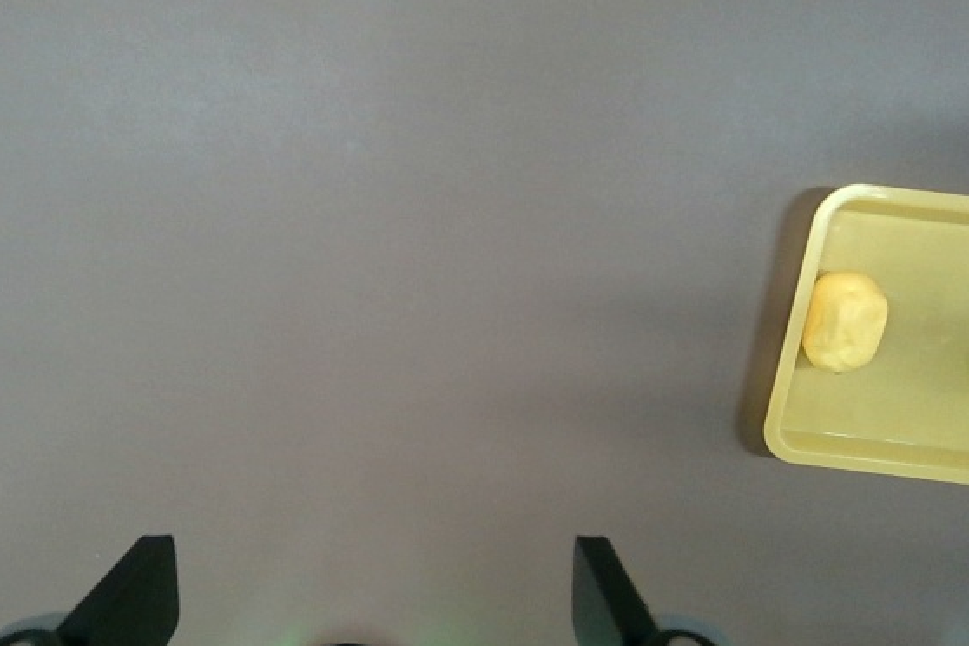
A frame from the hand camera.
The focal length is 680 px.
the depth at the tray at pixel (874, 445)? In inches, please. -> It's about 25.2 inches away.
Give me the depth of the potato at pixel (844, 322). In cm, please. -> Roughly 58.3 centimetres.
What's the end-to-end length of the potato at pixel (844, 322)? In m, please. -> 0.090 metres, roughly.
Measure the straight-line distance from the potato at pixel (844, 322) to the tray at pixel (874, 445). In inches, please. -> About 5.8 inches apart.
